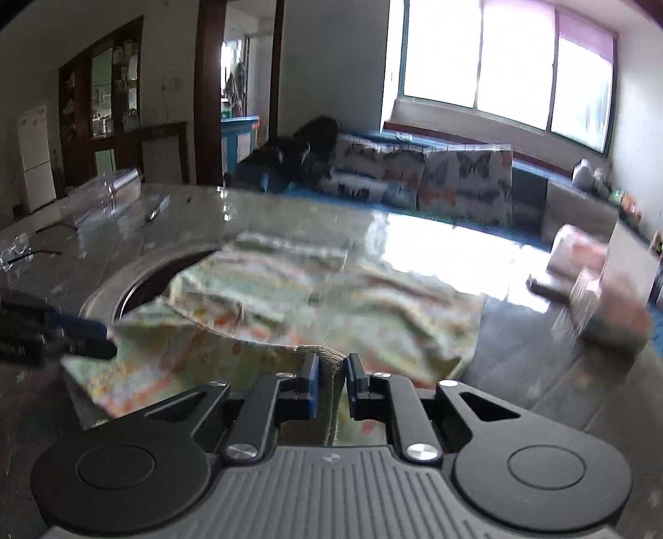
Operator: Say which is nearer to the lens: the surface at (295, 145) or the surface at (515, 64).
Robot: The surface at (295, 145) is the nearer one.
Operator: Give me the depth of the surface at (297, 301).
Robot: It's roughly 320 mm from the lens.
Operator: Which object, the surface at (312, 211) or the surface at (388, 256), has more distance to the camera?
Robot: The surface at (312, 211) lies farther out.
Operator: What's the distance from my viewpoint to the surface at (502, 258)?
Robot: It's 450 mm away.
Operator: Give me the depth of the surface at (482, 97).
Robot: Maybe 2058 mm.
Operator: How far do you reckon the surface at (502, 258) is from the surface at (297, 301)?
Robot: I'd say 348 mm.
